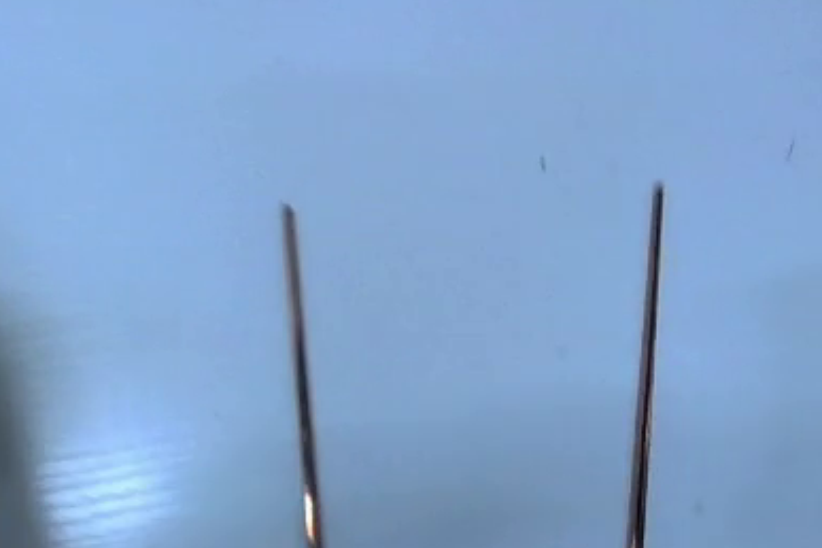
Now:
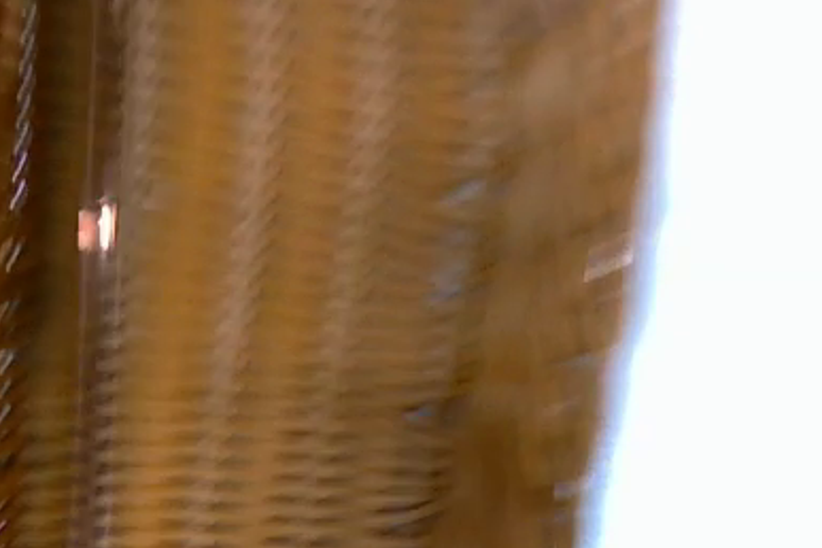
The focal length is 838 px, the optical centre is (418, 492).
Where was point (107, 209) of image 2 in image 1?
out of view
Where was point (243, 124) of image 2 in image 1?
out of view
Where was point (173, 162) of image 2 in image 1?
out of view
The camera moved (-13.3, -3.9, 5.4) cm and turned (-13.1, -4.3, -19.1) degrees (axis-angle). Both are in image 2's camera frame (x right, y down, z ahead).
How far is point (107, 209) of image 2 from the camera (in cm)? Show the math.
Same point in image 1: out of view, so can't triangulate
Depth ≈ 19.7 cm
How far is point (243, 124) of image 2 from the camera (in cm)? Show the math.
Same point in image 1: out of view, so can't triangulate
Depth ≈ 19.5 cm
